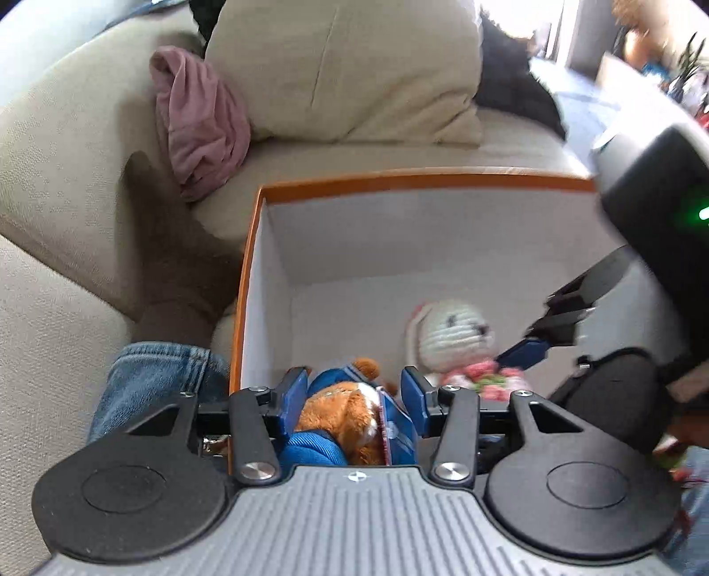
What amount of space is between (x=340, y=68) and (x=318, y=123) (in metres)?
0.084

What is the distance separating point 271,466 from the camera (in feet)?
0.206

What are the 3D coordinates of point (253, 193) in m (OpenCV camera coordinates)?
(-0.122, -0.122, 0.360)

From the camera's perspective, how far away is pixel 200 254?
295 mm

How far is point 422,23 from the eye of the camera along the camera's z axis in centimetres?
36.0

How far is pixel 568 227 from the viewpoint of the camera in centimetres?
26.5

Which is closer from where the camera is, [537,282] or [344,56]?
[537,282]

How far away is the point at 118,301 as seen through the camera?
26.4 cm

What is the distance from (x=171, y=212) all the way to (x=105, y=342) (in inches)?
5.89

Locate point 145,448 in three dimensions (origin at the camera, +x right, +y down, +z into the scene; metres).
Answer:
(-0.050, 0.035, 0.060)

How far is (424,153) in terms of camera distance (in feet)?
1.302

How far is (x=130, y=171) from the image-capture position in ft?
0.934

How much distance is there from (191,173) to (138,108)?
0.421ft

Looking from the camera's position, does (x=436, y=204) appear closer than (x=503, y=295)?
Yes

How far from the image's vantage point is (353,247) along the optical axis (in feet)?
0.874

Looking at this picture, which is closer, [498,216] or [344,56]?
[498,216]

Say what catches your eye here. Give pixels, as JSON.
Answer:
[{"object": "fox toy", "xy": [346, 417]}]

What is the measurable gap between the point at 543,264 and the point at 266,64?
41.1 centimetres
